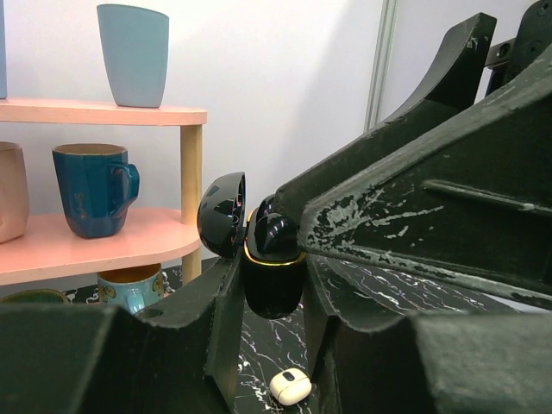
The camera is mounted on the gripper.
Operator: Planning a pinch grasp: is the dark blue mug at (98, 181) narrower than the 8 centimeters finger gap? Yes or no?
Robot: no
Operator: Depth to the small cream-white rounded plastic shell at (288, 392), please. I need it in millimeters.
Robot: 437 millimeters
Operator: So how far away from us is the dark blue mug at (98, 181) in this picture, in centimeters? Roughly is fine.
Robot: 40 centimeters
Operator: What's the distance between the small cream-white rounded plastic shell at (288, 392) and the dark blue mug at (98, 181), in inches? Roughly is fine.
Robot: 14 inches
